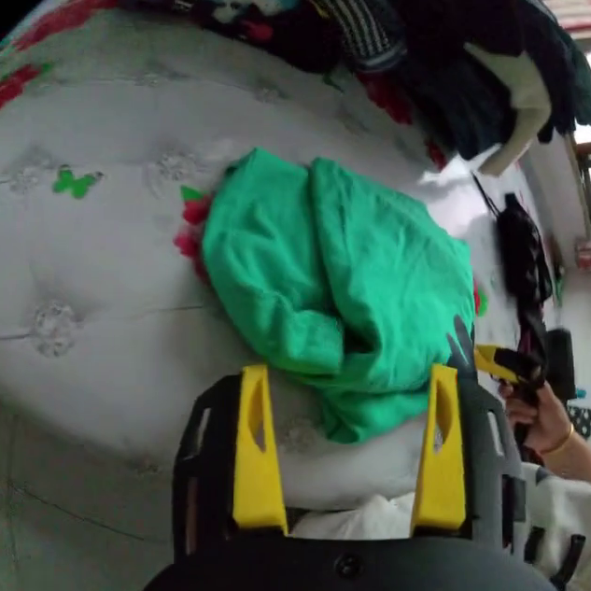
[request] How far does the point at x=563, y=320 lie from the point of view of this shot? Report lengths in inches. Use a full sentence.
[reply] In camera coordinates, the point at x=563, y=320 has a depth of 54in.
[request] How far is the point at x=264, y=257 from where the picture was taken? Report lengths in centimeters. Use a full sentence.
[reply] From the lens, the point at x=264, y=257 is about 20cm away.
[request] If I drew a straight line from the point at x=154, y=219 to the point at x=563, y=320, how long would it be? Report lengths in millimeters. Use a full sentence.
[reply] From the point at x=154, y=219 to the point at x=563, y=320 it is 2533mm.
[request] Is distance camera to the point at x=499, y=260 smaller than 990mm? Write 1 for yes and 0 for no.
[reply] 1
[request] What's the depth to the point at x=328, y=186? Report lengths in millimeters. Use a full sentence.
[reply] From where the picture was taken, the point at x=328, y=186 is about 247mm away.
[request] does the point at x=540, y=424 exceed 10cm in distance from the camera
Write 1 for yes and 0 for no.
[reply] 1
